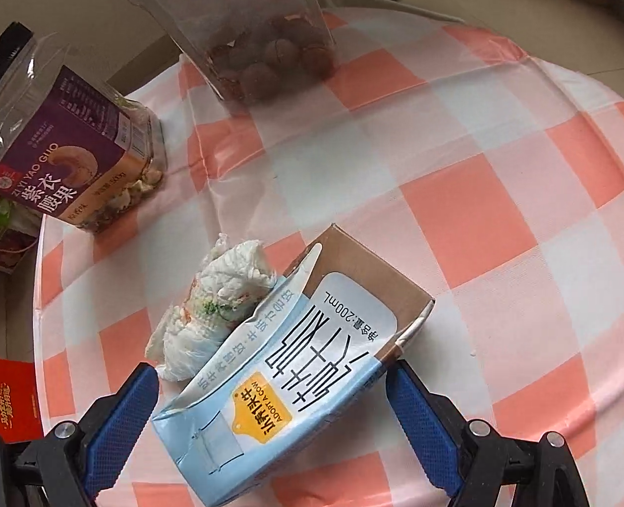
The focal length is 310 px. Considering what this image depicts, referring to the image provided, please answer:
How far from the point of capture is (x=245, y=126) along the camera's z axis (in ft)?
0.626

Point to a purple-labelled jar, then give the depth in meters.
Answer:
(66,153), 0.132 meters

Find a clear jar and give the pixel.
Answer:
(254, 41)

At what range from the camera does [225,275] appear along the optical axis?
0.384 feet

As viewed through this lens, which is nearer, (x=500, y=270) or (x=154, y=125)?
(x=500, y=270)

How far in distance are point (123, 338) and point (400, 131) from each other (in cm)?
21.6

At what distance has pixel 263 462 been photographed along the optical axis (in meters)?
0.090

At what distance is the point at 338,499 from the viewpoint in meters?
0.108

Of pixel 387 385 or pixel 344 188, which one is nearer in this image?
pixel 387 385

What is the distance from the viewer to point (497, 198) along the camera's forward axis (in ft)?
0.437

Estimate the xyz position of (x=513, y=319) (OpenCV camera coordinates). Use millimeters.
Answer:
(93, 27, 115)

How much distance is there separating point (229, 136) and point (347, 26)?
0.480 feet

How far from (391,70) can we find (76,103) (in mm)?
196

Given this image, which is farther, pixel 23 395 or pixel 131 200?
pixel 23 395

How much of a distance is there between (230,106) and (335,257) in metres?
0.158

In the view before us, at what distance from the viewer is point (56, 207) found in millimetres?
161

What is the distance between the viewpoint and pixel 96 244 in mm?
206

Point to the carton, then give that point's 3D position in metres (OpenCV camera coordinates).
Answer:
(279,377), at (-0.012, 0.046, 0.107)

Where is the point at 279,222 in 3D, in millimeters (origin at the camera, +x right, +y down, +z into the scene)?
(-17, -17, 160)

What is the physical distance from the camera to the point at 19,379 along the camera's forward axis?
1.519 feet
